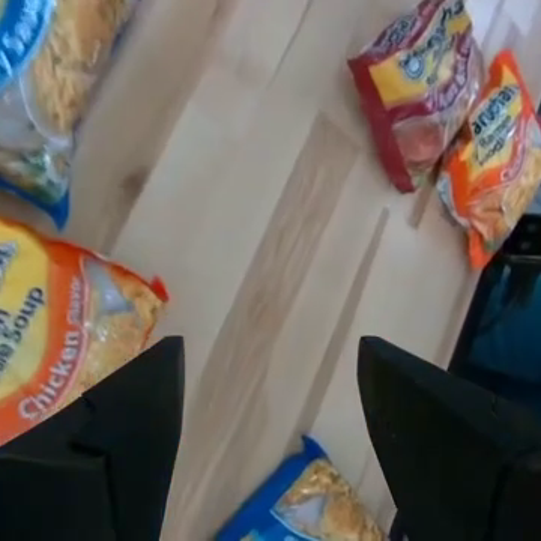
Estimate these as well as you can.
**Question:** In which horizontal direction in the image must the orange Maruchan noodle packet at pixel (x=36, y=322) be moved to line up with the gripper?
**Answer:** right

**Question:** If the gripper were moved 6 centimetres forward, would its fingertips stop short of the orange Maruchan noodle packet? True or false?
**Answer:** true

